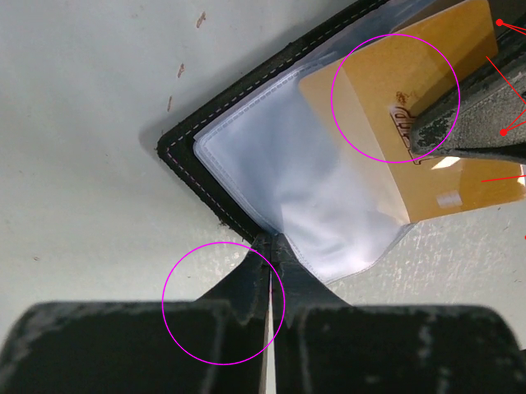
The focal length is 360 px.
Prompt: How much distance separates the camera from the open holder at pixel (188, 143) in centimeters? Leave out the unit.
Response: 11.8

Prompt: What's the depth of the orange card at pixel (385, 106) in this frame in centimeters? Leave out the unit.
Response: 11.5

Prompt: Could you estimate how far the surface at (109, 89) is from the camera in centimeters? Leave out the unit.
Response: 10.6

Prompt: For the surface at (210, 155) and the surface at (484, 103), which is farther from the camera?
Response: surface at (210, 155)

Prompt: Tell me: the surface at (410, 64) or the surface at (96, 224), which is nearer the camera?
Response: surface at (410, 64)

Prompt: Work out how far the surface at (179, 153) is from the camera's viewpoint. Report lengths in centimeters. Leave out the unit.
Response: 12.0

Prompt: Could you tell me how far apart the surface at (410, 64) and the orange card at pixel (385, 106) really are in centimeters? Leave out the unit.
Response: 1.5

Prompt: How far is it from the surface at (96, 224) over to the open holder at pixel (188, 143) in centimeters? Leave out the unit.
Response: 4.8

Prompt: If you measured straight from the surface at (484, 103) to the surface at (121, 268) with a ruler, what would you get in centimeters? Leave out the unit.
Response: 14.2

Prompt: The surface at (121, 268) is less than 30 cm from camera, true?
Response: yes

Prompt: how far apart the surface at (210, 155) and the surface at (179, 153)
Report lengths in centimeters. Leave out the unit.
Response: 1.0

